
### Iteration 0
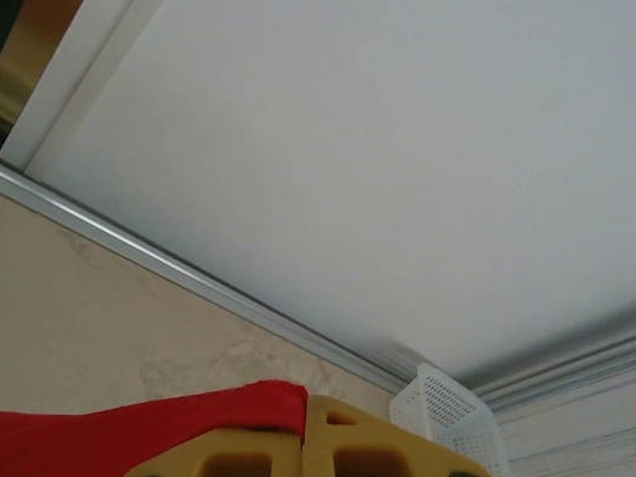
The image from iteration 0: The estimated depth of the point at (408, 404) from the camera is 837 millimeters.
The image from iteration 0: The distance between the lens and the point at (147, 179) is 669 millimeters.

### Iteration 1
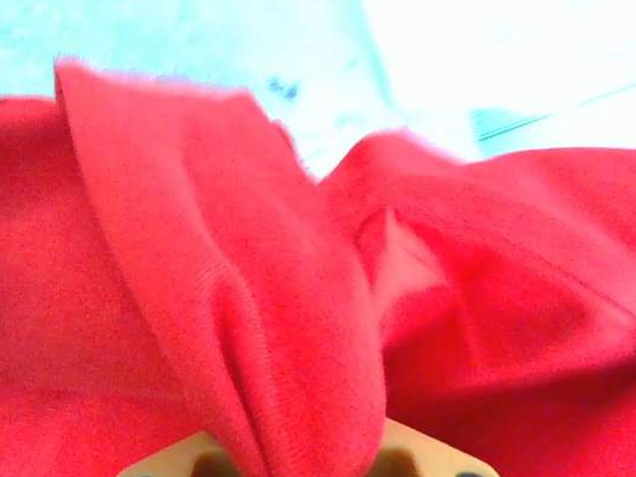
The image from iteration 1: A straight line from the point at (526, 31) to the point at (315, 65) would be 316 millimeters long.
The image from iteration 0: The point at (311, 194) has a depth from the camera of 690 millimeters.

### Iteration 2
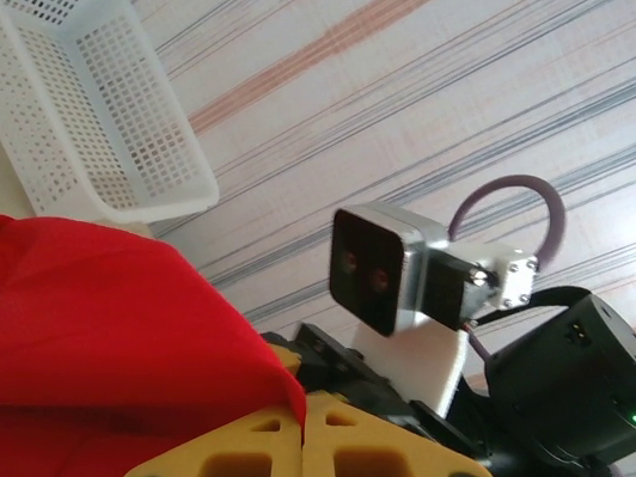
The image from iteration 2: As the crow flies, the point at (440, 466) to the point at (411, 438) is 9 millimeters.
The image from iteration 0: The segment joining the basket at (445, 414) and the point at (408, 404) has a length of 164 millimeters.

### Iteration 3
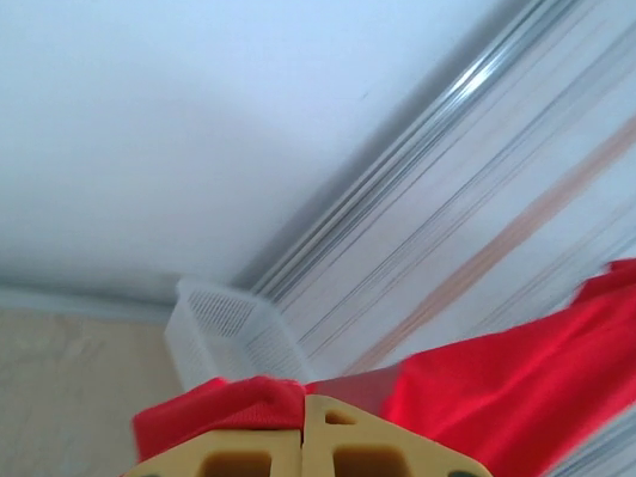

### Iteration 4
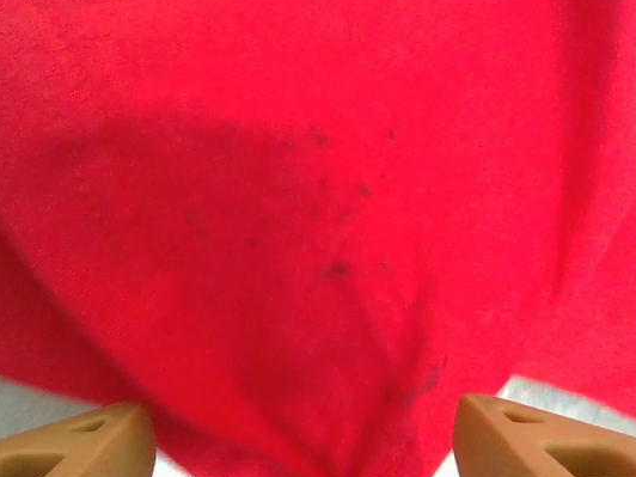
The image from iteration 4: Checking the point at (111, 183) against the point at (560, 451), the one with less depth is the point at (560, 451).
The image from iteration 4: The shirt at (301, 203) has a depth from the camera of 120 millimeters.
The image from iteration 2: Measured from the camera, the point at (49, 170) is 440 millimeters away.
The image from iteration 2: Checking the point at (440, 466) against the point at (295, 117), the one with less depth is the point at (440, 466).
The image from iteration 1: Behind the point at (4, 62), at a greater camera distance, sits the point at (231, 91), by 98 millimeters.
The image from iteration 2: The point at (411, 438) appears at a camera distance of 73 millimeters.
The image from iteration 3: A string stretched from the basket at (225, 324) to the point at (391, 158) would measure 450 millimeters.
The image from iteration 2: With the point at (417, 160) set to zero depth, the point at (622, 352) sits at -456 millimeters.
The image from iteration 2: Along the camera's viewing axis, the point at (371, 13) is 608 millimeters out.
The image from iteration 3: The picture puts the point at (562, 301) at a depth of 705 millimeters.
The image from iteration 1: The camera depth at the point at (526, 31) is 550 millimeters.
